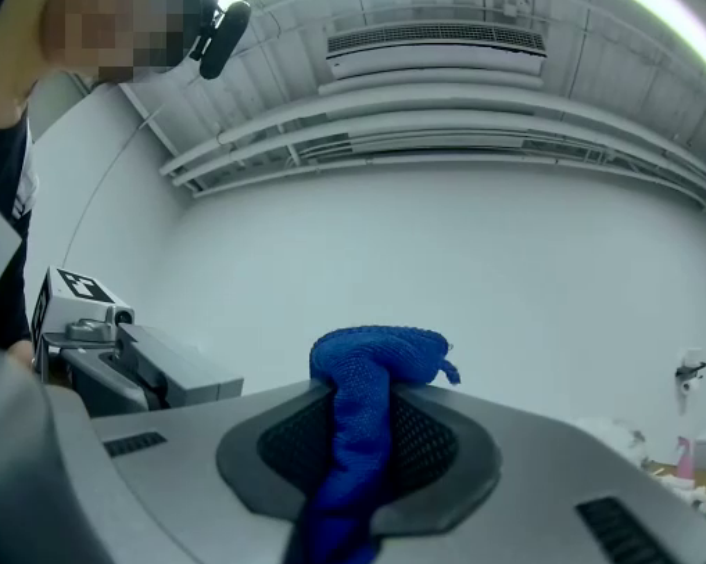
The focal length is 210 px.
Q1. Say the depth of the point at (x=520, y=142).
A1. around 102.3 cm

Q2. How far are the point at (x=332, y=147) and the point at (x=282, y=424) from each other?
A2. around 171.8 cm

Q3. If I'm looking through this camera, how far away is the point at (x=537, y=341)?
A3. around 68.2 cm

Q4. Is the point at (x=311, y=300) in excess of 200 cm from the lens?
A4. no

